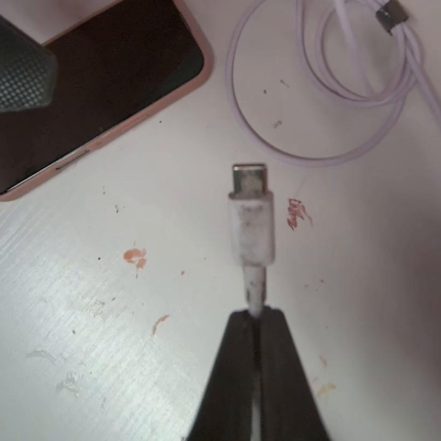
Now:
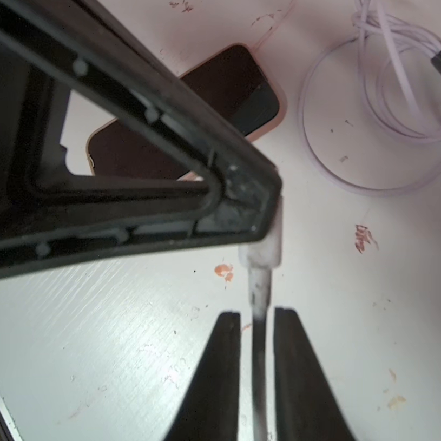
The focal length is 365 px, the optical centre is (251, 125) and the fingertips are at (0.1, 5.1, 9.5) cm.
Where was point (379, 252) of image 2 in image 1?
[313, 229]
